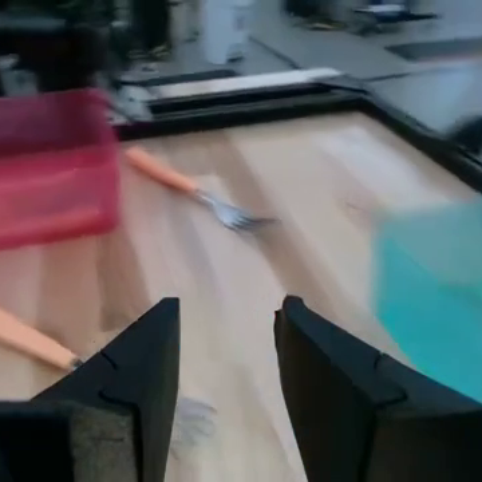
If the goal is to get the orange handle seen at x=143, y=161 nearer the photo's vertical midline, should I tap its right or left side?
Left
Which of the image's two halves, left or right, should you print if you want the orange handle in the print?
Left
